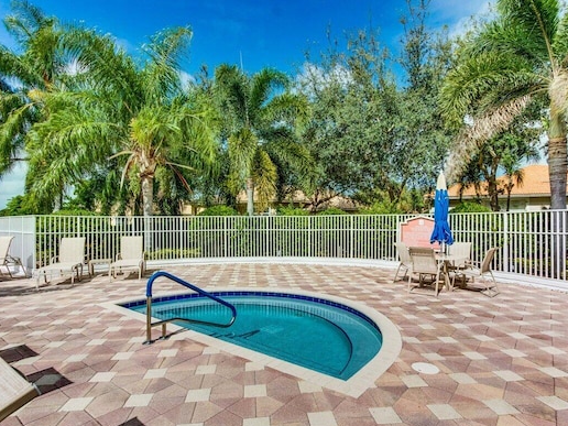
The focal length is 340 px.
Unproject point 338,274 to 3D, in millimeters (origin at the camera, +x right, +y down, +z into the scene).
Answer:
(1814, 2051, 11274)

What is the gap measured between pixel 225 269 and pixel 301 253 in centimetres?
344

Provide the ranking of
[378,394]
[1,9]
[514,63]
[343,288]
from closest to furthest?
1. [378,394]
2. [343,288]
3. [514,63]
4. [1,9]

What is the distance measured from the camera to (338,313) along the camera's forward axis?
23.6ft

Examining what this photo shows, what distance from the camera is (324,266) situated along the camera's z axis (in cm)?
1315

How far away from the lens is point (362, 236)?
13.5 metres

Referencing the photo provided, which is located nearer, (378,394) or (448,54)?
(378,394)

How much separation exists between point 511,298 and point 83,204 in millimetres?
19178

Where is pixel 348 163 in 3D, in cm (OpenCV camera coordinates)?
(360, -275, 1903)

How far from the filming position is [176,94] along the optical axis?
1425cm

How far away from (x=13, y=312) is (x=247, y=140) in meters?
9.65

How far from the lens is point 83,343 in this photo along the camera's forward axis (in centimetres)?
487

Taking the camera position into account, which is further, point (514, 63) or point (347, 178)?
point (347, 178)

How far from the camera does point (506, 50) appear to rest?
11.1 m

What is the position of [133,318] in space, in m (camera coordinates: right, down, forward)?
(-2.71, 1.91, 6.15)

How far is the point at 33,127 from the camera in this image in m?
13.7

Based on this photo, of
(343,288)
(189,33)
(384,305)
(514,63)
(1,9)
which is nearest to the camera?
(384,305)

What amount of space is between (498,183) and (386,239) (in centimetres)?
1511

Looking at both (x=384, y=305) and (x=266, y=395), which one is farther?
(x=384, y=305)

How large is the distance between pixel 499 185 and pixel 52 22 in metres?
28.8

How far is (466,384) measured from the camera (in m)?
3.59

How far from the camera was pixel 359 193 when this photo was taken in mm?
20908

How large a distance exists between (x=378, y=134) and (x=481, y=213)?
821 centimetres
